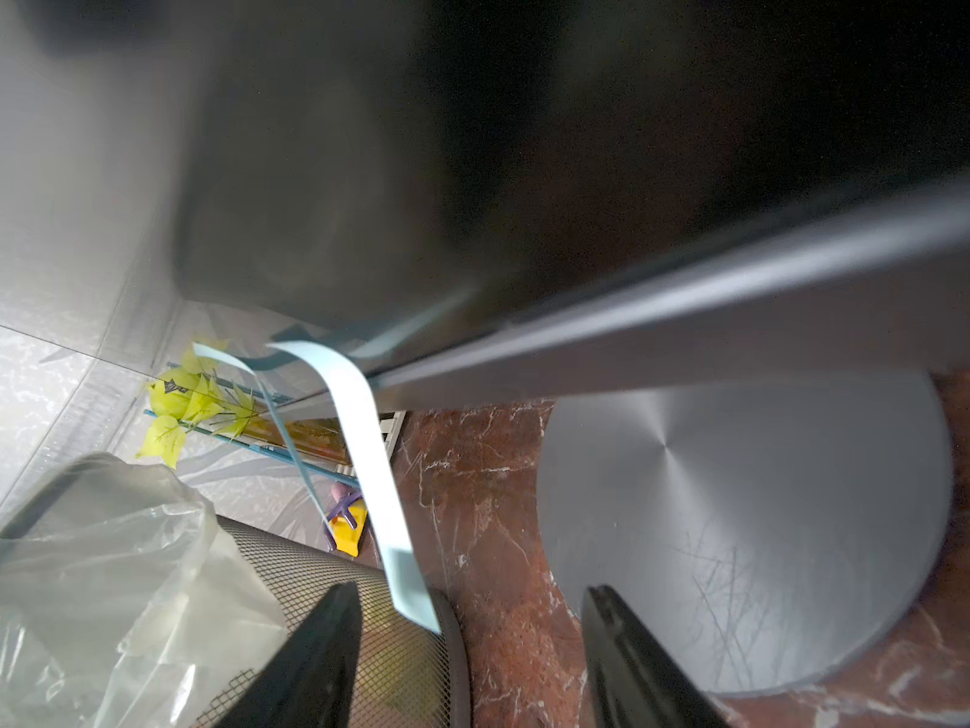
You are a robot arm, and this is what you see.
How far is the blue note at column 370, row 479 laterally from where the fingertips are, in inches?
For the blue note at column 370, row 479: 0.9 inches to the left.
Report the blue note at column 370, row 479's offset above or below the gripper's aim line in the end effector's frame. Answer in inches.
The gripper's vertical error to the blue note at column 370, row 479, expressed in its own frame, is 0.9 inches up.
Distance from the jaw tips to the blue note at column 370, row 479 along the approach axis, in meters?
That'd be 0.011 meters.
